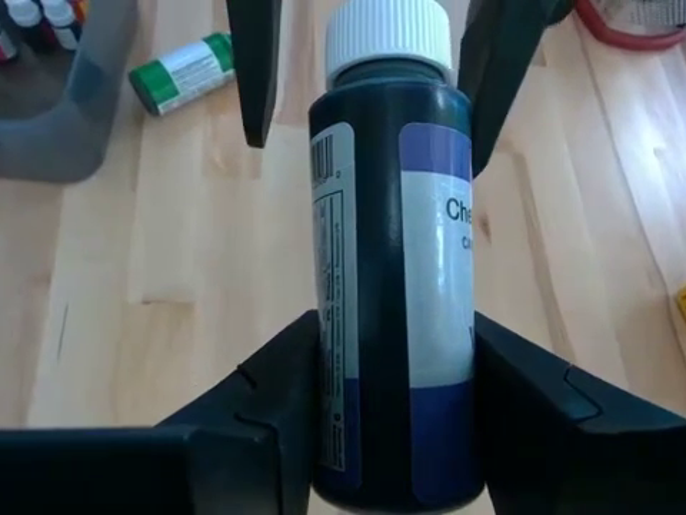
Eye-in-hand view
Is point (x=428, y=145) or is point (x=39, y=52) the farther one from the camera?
point (x=39, y=52)

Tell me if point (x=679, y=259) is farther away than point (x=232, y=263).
yes

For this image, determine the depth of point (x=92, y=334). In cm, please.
29.4 cm

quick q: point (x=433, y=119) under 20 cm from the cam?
yes

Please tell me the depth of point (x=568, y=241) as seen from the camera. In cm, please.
36.8 cm

